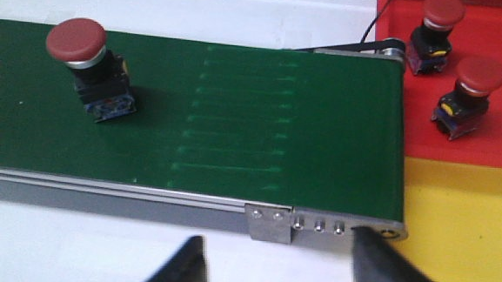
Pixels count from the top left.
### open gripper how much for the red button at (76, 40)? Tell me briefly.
About 1.5in.

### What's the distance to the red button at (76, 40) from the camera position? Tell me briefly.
I'd say 11.3in.

